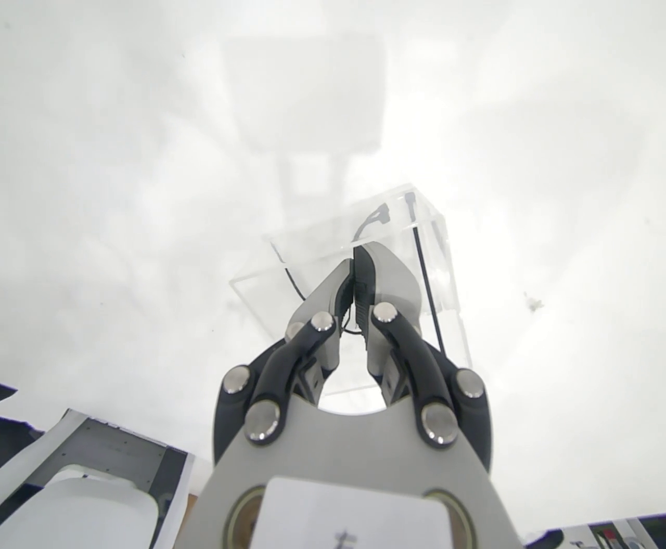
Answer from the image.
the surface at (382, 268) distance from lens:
105 mm
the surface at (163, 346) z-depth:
185 mm
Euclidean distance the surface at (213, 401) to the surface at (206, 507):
222 mm
